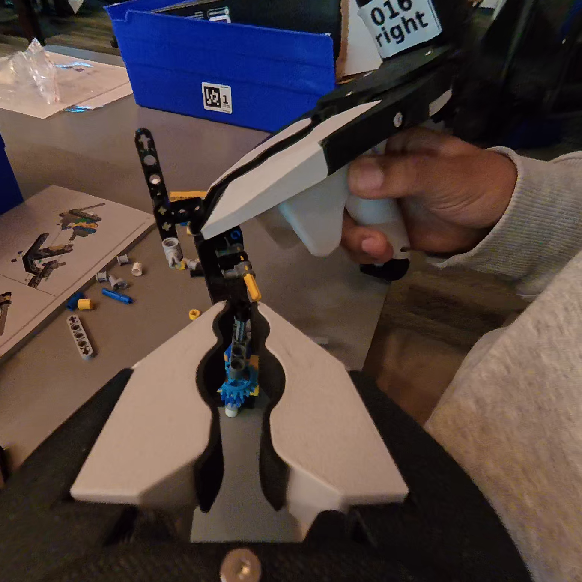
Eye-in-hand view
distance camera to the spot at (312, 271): 28 cm
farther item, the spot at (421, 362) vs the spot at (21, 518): The spot at (421, 362)
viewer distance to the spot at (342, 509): 6 cm
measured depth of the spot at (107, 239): 27 cm
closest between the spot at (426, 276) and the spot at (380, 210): The spot at (380, 210)
